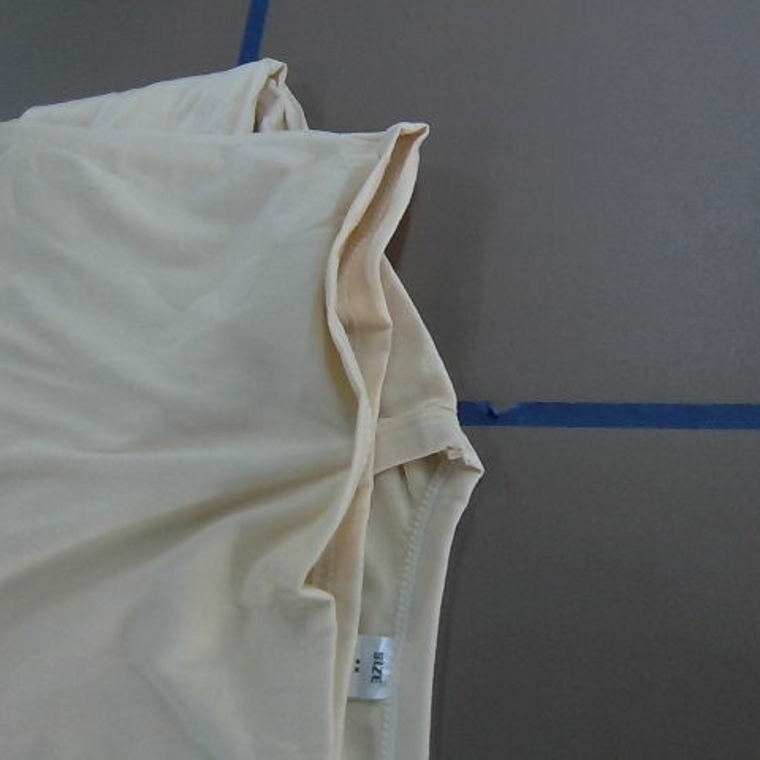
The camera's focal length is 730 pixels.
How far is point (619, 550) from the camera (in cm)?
26.2
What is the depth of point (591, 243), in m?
0.307
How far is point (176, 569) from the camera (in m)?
0.259
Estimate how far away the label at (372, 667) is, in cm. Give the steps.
Actual size ≈ 1.3 cm
Edge pixels: (354, 666), (392, 670)
Size in the image = √((392 − 354)² + (670 − 666)²) = 38 px
Depth = focal length × actual size ÷ size in the image = 730 × 1.3 ÷ 38 = 25.0 cm
